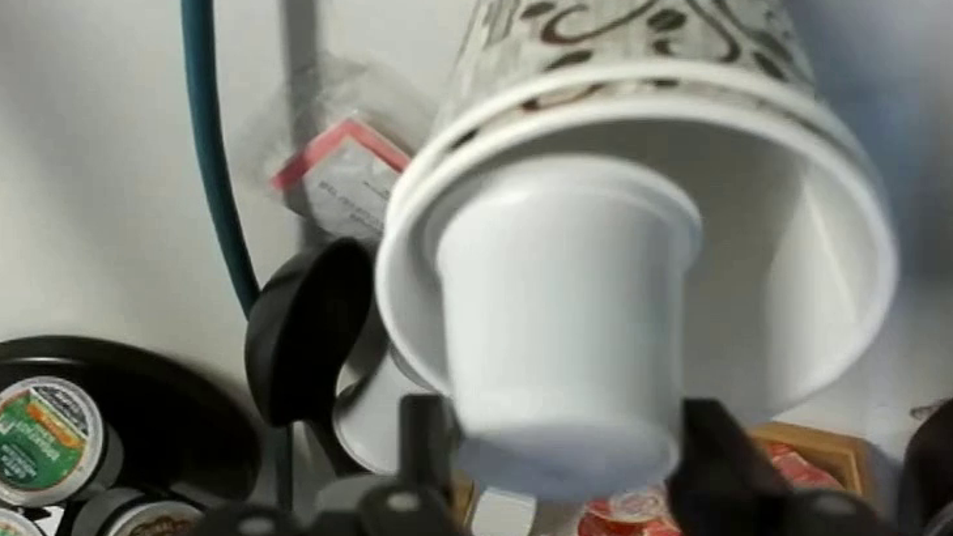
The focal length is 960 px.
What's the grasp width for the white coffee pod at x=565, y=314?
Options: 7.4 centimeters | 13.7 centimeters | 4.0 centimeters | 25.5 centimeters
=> 4.0 centimeters
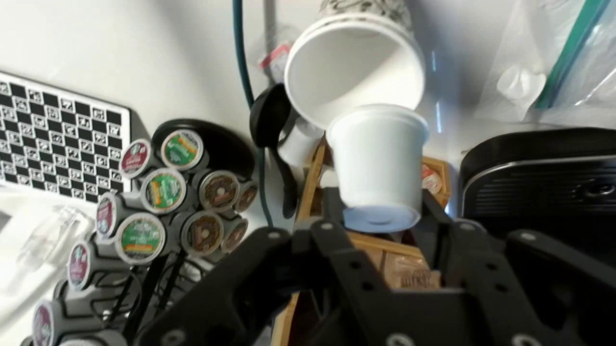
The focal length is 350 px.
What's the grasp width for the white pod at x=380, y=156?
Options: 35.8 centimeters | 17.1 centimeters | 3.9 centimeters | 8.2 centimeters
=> 3.9 centimeters
